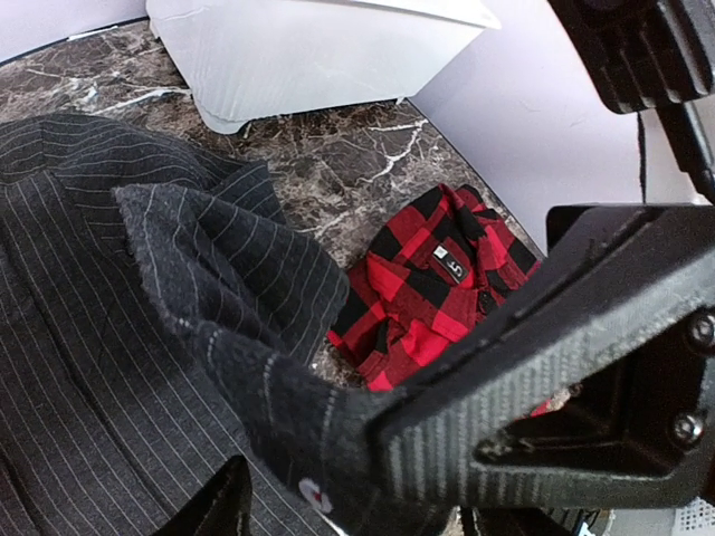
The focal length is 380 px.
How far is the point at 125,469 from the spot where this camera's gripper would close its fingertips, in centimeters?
17.4

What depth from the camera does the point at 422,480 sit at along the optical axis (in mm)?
54

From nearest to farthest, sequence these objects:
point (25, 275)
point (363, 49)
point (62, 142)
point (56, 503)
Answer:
point (56, 503) → point (25, 275) → point (62, 142) → point (363, 49)

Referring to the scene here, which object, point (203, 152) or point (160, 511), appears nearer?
point (160, 511)

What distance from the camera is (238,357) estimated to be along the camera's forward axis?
65mm

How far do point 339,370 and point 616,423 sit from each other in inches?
8.95

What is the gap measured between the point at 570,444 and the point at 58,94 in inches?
16.43

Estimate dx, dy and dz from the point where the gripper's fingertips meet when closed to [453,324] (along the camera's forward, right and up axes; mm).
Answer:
(210, 83, 9)

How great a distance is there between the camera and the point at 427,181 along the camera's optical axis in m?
0.43

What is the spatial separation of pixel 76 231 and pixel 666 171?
0.63 metres

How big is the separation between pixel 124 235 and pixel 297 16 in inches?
7.35

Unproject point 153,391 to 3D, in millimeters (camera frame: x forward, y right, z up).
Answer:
(211, -122, -76)

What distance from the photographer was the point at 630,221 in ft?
0.21

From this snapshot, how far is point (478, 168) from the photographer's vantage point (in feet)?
1.81

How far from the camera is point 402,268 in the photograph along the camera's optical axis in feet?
0.98

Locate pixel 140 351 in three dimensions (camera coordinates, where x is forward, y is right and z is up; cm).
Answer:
(21.7, -13.3, -5.2)

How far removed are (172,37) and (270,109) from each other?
4.97 inches

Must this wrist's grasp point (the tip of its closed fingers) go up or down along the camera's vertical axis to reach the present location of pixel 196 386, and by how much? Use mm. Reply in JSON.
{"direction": "down", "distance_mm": 22}

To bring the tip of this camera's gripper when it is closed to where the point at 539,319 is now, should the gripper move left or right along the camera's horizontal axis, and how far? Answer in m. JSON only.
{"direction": "right", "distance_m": 0.028}

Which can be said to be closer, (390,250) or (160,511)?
(160,511)

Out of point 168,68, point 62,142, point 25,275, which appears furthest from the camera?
point 168,68

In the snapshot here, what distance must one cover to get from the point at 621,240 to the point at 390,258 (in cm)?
25.5

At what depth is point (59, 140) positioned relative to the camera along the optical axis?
23.8cm

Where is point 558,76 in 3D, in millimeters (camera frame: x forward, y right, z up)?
(411, 278, 255)

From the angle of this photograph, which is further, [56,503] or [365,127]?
[365,127]

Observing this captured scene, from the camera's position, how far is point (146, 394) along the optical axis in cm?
20.8

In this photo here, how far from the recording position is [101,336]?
20.8cm
